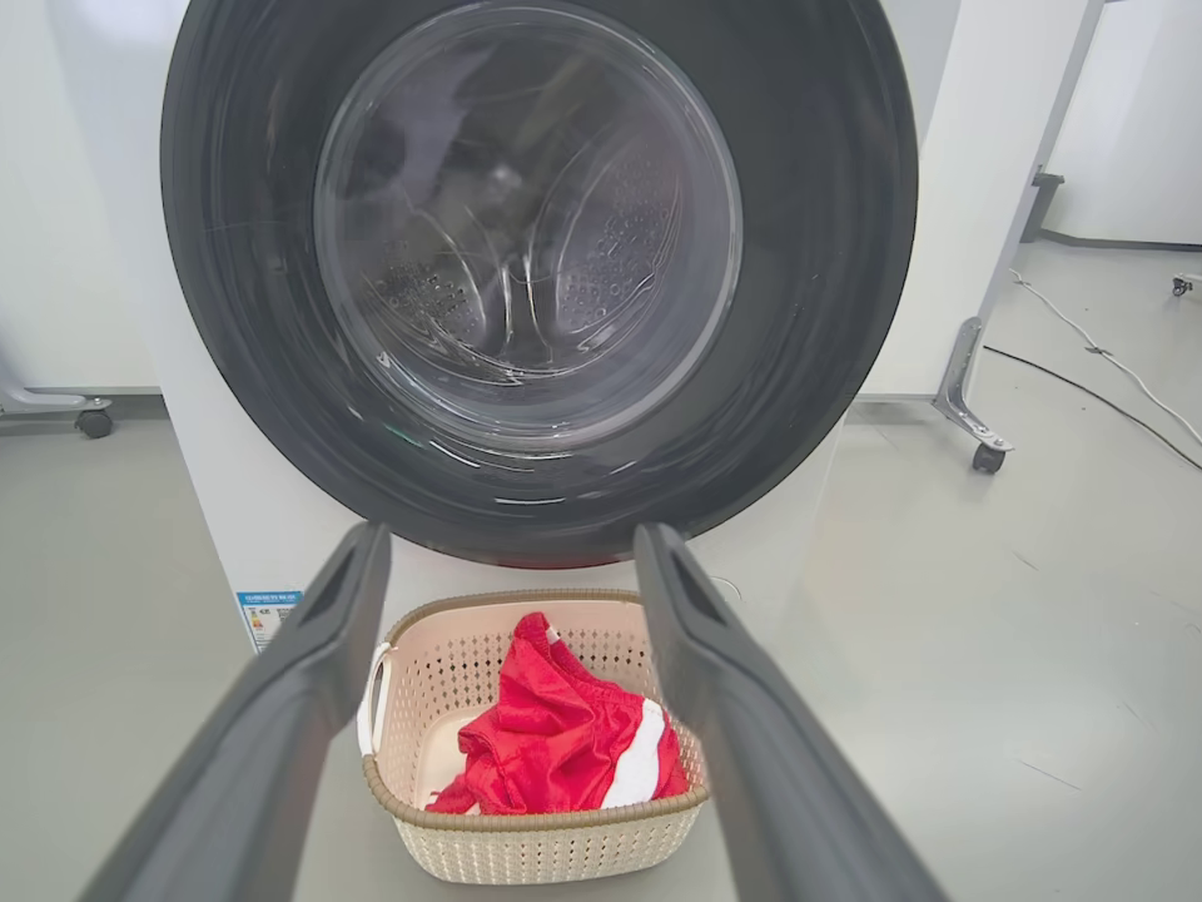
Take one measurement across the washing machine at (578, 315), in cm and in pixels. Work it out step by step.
Actual size ~ 52.5 cm
Edge pixels: (138, 315), (892, 315)
Apparent size = 892 - 138 = 754 px
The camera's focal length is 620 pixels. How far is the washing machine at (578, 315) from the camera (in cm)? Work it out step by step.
Depth = focal length * actual size / apparent size = 620 * 52.5 / 754 = 43.2 cm
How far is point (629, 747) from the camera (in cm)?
50.0
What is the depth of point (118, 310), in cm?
102.4
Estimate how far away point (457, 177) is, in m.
0.46
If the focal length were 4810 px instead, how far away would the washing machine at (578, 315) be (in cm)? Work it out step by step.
Depth = focal length * actual size / apparent size = 4810 * 52.5 / 754 = 334.9 cm
